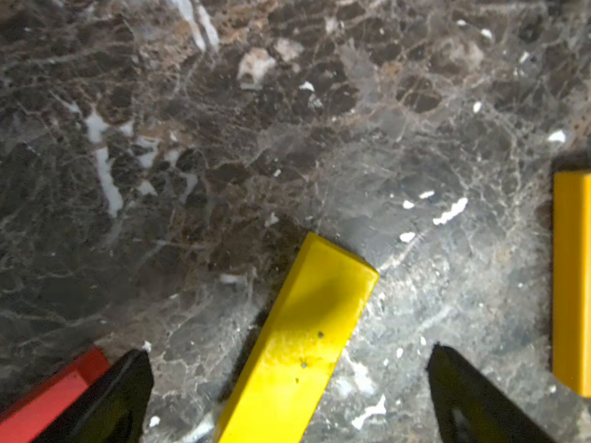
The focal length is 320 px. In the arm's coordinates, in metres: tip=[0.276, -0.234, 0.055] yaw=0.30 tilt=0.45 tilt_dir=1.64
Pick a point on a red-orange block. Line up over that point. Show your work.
Red-orange block: at (36, 412)
Spot straight below the gripper: (279, 327)
Gap right in the picture ≈ -0.086 m
Gap up in the picture ≈ -0.027 m
Picture right, in the arm's axes = (cos(yaw), sin(yaw)) = (cos(0.30), sin(0.30)) = (0.955, 0.296)
Picture up, in the arm's axes = (-sin(yaw), cos(yaw)) = (-0.296, 0.955)
Move = gap right × picture right + gap up × picture up = -0.086 × (0.955, 0.296) + (-0.027) × (-0.296, 0.955) = (-0.074, -0.051) m
Goal = tip + move = (0.276, -0.234) + (-0.074, -0.051) = (0.202, -0.285) m
Distance to move = √((-0.074)² + (-0.051)²) = 0.090 m
Lined up before moving (within 0.02 m)? 0.090 ≥ 0.02, so no
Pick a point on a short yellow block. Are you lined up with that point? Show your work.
Short yellow block: at (296, 358)
Spot straight below the gripper: (279, 327)
Gap right in the picture ≈ 0.006 m
Gap up in the picture ≈ -0.010 m
Picture right, in the arm's axes = (cos(yaw), sin(yaw)) = (cos(0.30), sin(0.30)) = (0.955, 0.296)
Picture up, in the arm's axes = (-sin(yaw), cos(yaw)) = (-0.296, 0.955)
Move = gap right × picture right + gap up × picture up = 0.006 × (0.955, 0.296) + (-0.010) × (-0.296, 0.955) = (0.009, -0.008) m
Goal = tip + move = (0.276, -0.234) + (0.009, -0.008) = (0.285, -0.242) m
Distance to move = √(0.009² + (-0.008)²) = 0.012 m
Lined up (within 0.02 m)? 0.012 < 0.02, so yes
